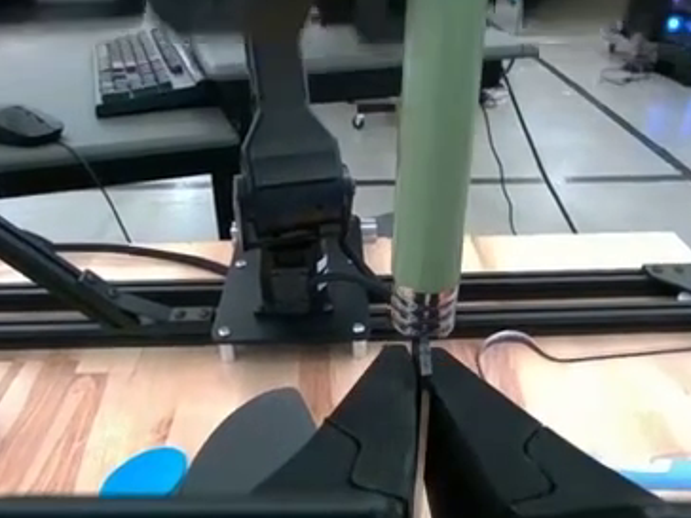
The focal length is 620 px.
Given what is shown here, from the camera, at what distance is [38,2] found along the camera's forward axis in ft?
0.453

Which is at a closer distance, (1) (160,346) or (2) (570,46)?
(1) (160,346)

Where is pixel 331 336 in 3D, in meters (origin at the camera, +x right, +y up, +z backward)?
(-0.011, -0.062, -0.491)

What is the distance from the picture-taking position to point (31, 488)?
0.391 m

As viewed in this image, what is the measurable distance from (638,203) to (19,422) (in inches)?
111.28

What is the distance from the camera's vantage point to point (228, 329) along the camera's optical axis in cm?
49.5

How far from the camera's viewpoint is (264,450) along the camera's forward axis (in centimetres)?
34.4

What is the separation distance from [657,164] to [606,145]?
1.050ft

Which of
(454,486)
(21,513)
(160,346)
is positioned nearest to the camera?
(21,513)

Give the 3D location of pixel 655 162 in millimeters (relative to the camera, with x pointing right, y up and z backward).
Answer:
(1625, 506, -3199)

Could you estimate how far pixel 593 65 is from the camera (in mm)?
4960

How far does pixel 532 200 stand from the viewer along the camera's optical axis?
2810 millimetres

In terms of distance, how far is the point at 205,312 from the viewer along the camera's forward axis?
0.518 m

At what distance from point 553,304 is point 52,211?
7.467 feet

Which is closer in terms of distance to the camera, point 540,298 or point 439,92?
point 439,92

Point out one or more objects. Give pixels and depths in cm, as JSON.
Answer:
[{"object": "pale green handle", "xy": [435, 112], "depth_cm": 8.1}]

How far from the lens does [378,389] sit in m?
0.085

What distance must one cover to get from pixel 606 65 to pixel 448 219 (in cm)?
552.0
